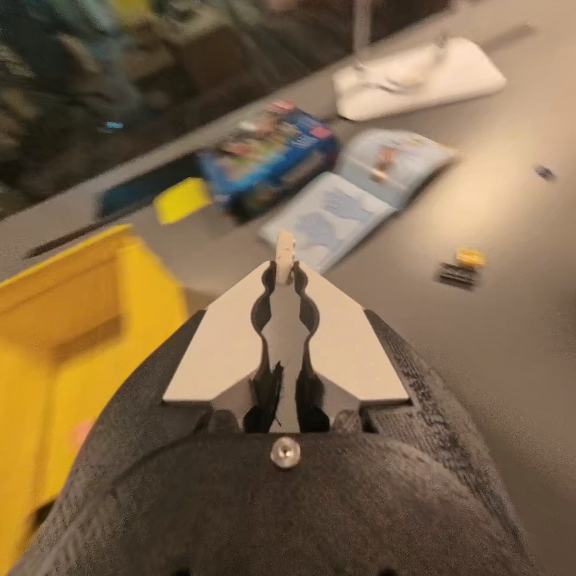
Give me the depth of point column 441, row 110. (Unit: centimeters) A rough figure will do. 36 cm
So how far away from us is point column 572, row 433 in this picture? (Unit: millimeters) 169 mm
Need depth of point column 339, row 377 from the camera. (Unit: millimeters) 70 mm
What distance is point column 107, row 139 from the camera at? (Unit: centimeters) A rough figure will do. 240 cm
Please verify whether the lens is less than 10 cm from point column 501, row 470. no
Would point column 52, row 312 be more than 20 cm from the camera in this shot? yes
